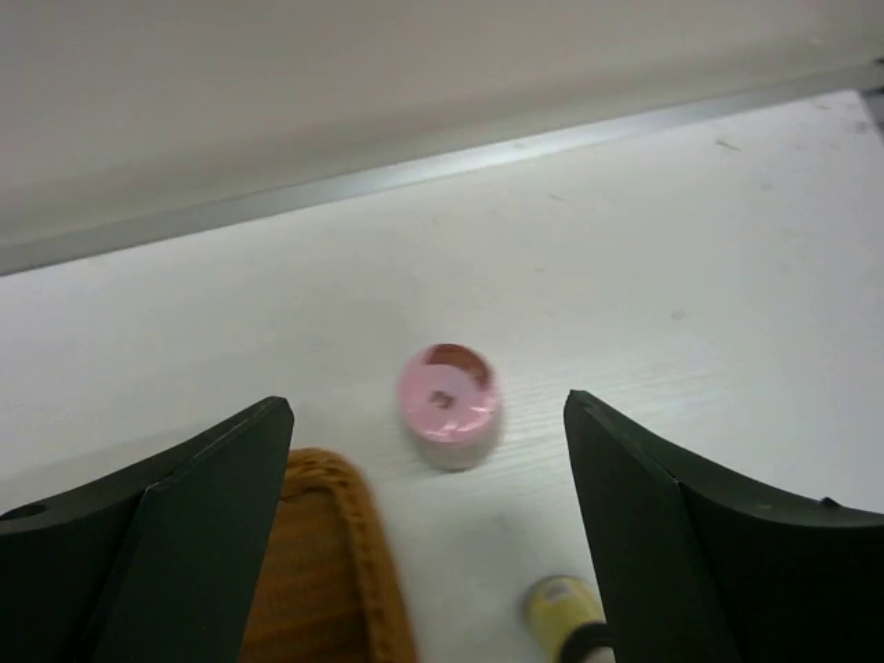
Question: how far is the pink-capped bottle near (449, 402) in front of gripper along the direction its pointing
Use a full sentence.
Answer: Only counting the approach direction, the pink-capped bottle near (449, 402) is forward of the fingertip plane by 59 mm.

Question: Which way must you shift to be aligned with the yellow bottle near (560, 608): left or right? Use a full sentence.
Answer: To center on the yellow bottle near (560, 608), the arm must translate right.

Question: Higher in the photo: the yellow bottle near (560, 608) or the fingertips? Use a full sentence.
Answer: The fingertips are higher in the photo.

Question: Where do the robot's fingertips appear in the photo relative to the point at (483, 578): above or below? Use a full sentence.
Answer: In the photo, the robot's fingertips are above the point at (483, 578).

